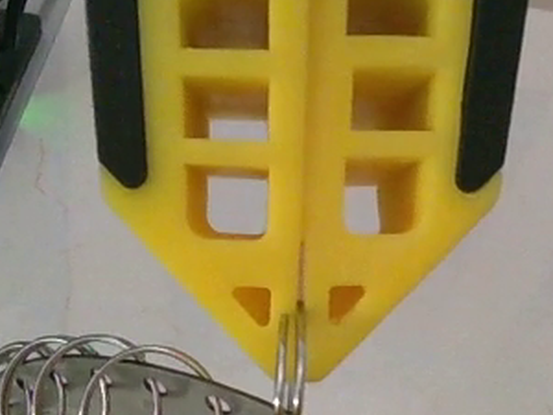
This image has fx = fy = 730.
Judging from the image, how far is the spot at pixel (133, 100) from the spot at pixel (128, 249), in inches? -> 11.1
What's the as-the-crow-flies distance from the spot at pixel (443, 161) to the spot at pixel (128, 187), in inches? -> 1.6
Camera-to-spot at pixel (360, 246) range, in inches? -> 3.7
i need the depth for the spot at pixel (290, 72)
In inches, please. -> 3.4
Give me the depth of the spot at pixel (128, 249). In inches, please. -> 14.2
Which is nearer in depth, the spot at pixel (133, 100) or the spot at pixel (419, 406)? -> spot at pixel (133, 100)
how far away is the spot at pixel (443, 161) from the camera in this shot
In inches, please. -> 3.6
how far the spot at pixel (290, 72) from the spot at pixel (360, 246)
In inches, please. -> 1.0
